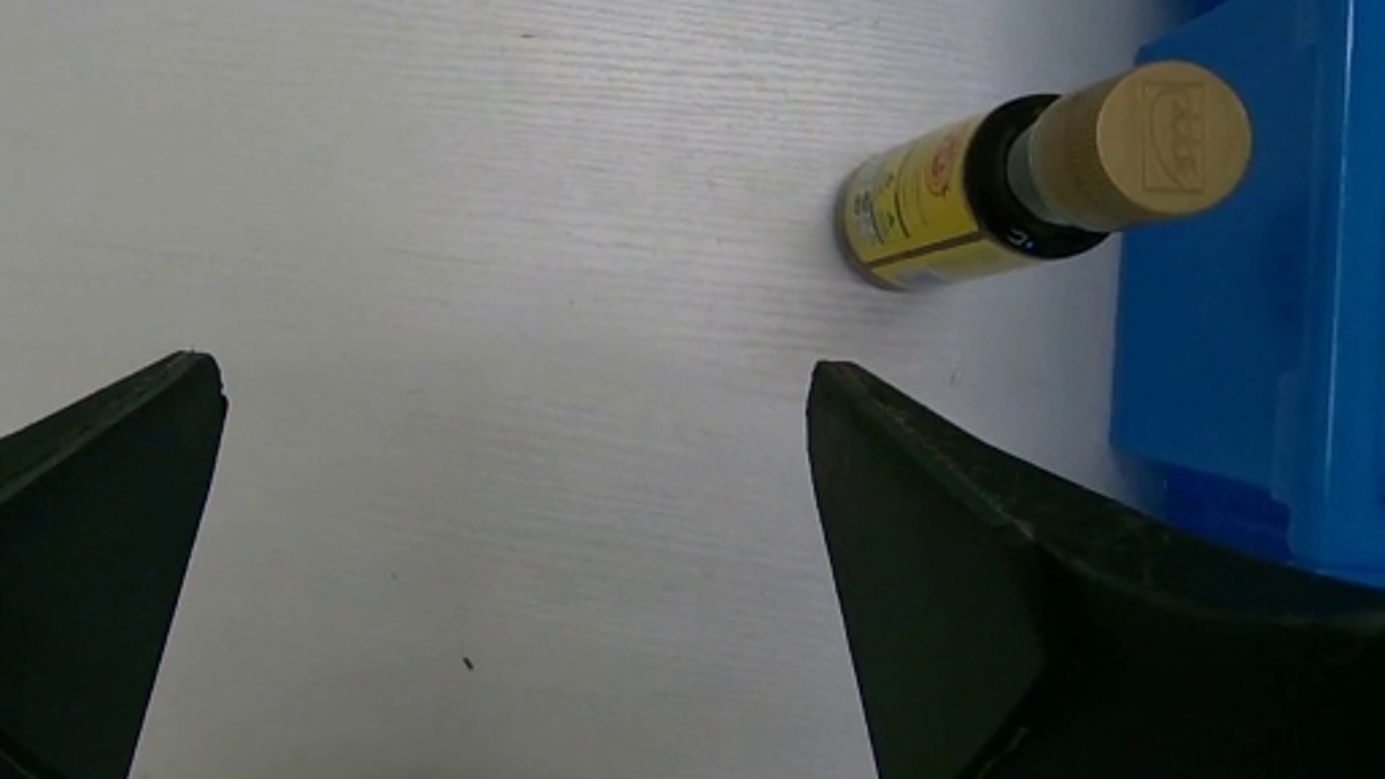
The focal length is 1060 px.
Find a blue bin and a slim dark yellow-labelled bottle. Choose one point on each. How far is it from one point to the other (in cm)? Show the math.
Blue bin: pixel (1275, 308), depth ≈ 24.3 cm
Slim dark yellow-labelled bottle: pixel (1011, 187), depth ≈ 21.8 cm
Difference in the image plane ≈ 7.8 cm
Depth difference = 24.3 - 21.8 = 2.5 cm
Straight-line distance = √(difference in the image plane² + depth difference²) = √(7.8² + 2.5²) = 8.2 cm
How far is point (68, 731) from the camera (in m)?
0.105
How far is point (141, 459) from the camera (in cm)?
12.3
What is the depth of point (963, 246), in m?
0.248
